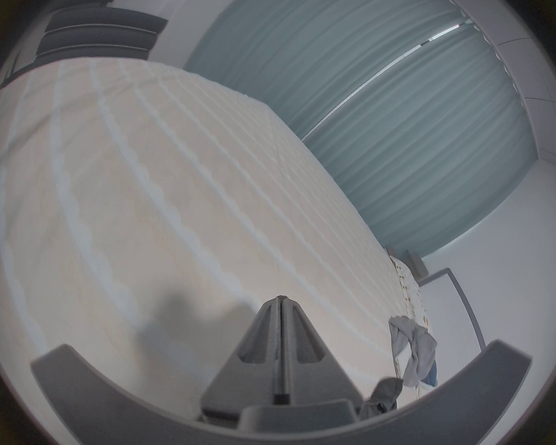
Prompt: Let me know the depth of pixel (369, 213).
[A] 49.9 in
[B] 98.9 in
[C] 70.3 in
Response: [A] 49.9 in

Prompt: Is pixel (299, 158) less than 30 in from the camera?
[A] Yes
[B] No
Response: [A] Yes

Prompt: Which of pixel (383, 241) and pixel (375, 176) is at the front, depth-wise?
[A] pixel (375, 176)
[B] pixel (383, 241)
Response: [A] pixel (375, 176)

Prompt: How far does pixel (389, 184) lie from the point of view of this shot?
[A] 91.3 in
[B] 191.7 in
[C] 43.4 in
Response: [C] 43.4 in

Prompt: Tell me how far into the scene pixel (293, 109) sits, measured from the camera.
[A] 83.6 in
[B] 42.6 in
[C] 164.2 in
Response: [B] 42.6 in

